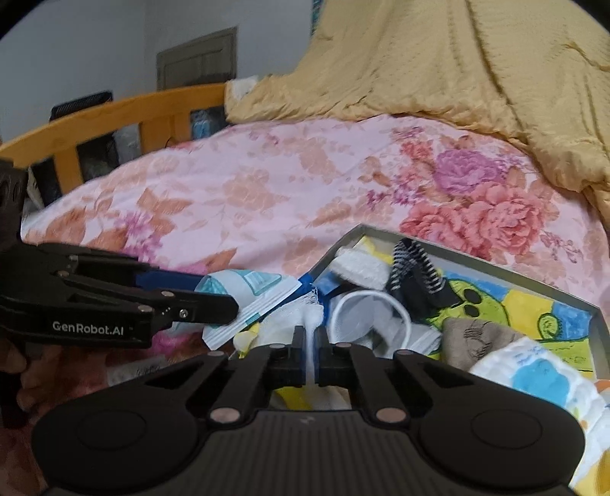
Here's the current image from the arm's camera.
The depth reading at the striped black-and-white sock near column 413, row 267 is 10 inches.
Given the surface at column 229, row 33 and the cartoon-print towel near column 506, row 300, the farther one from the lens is the surface at column 229, row 33.
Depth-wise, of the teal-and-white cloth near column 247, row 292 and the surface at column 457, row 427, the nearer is the surface at column 457, row 427.
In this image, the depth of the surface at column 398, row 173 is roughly 18 inches.
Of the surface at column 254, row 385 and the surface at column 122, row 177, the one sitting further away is the surface at column 122, row 177.
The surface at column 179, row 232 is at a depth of 11 inches.
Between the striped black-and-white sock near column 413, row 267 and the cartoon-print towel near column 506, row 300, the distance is 5 inches.
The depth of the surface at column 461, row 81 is 19 inches.
